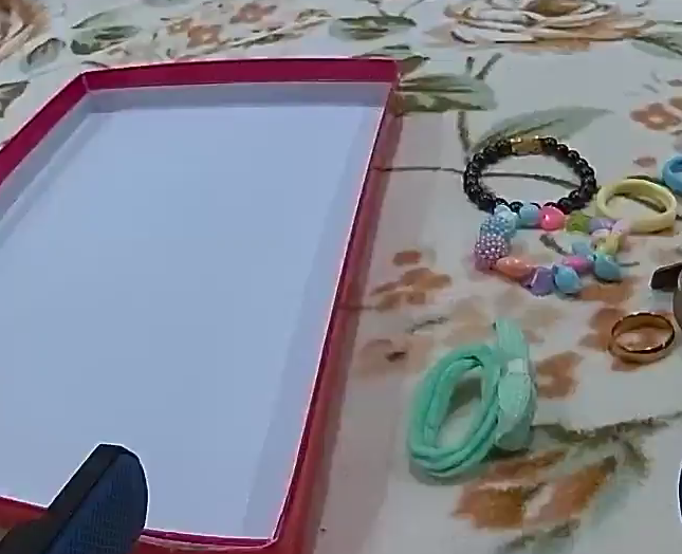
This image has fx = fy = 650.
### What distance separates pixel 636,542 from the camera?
around 14.9 centimeters

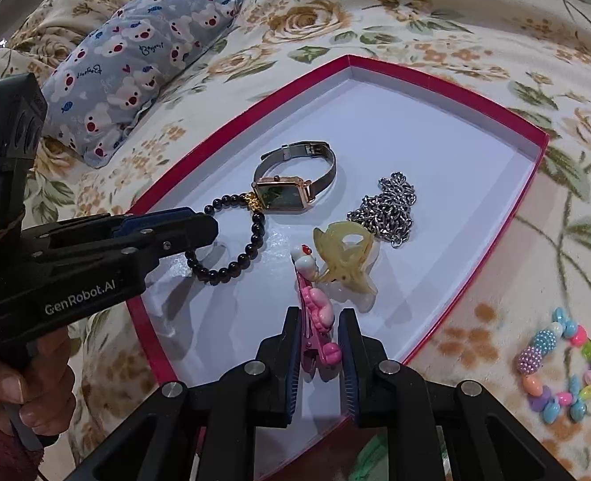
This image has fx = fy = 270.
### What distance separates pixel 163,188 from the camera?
around 20.9 centimeters

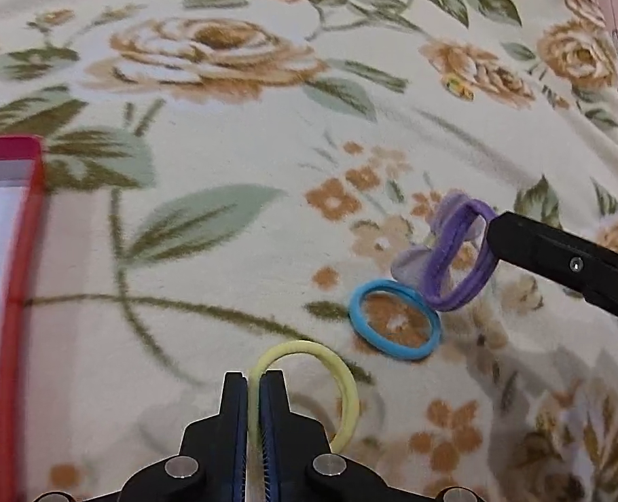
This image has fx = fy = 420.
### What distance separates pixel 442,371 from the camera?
around 17.5 centimeters

